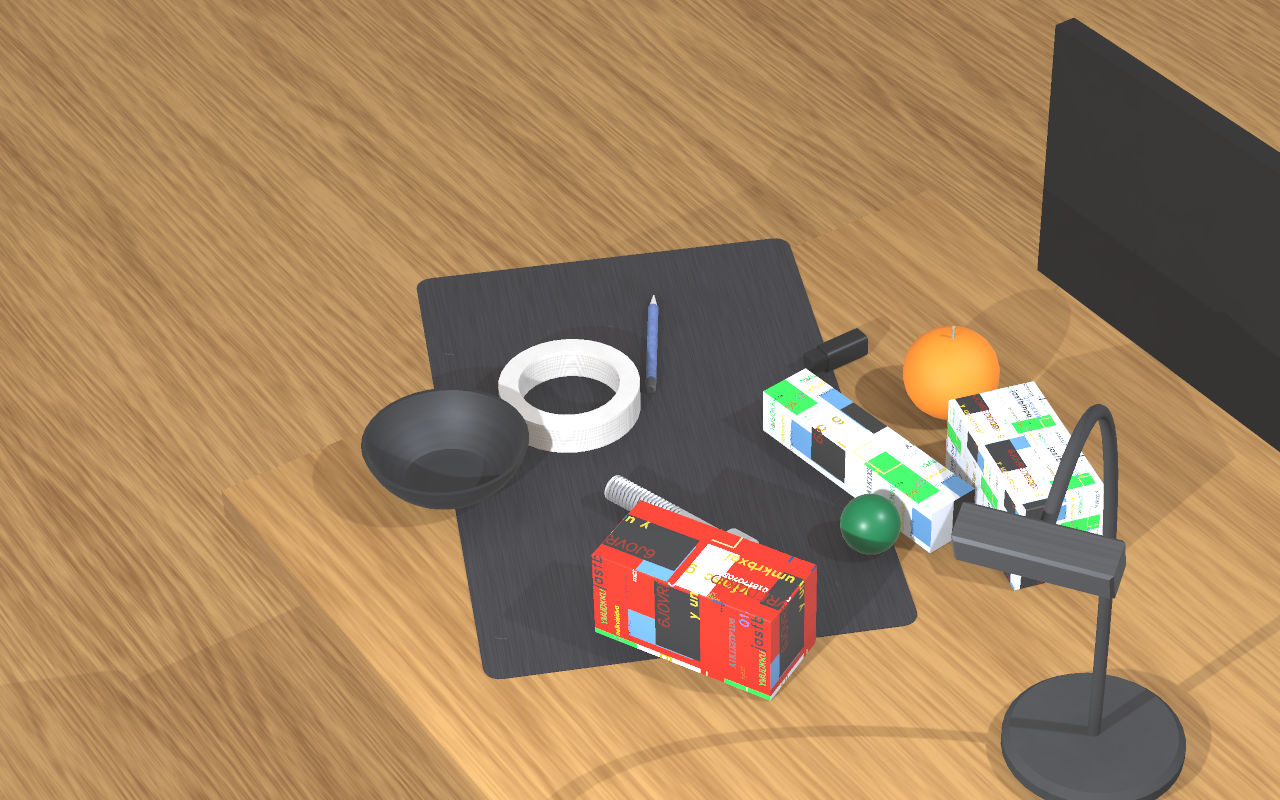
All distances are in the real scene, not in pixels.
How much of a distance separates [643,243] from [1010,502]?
1972 mm

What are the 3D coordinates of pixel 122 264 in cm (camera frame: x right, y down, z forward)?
(-69.3, -18.1, 394.5)

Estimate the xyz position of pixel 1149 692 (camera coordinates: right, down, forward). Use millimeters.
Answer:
(336, 193, 1942)

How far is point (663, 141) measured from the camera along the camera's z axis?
163.00 inches

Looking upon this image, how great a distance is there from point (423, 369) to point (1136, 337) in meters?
1.44

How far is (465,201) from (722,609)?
2.16 meters

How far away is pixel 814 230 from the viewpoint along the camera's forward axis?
396.6 cm

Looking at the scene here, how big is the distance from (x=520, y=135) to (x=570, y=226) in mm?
235

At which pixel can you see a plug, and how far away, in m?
[836, 352], 2.231 m

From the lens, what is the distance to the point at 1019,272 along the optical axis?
2.33 meters

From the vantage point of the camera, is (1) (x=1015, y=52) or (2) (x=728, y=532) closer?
(2) (x=728, y=532)

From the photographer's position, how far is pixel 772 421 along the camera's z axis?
2172 millimetres

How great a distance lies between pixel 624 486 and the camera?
82.87 inches

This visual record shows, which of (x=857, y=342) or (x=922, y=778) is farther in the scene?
(x=857, y=342)

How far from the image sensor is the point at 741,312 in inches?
90.61

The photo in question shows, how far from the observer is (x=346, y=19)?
4.41 metres

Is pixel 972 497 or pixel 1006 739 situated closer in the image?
pixel 1006 739

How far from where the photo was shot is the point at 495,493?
214.1cm
